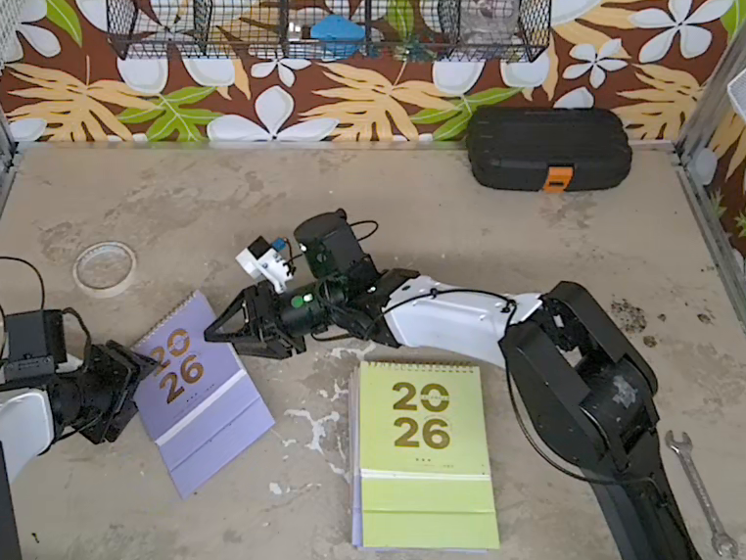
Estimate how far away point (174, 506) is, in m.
0.860
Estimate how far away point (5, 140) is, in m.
1.245
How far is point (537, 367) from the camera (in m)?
0.571
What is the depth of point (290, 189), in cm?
117.8
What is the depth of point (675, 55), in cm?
113.2
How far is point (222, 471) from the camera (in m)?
0.862
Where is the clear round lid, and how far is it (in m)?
(106, 267), 1.075 m
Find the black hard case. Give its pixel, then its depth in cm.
(531, 149), 116.9 cm
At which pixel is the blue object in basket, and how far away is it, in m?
(335, 34), 0.959 m
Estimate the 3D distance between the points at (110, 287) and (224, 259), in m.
0.172
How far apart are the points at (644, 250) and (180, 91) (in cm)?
78.1
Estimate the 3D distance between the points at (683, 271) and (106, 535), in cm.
88.2
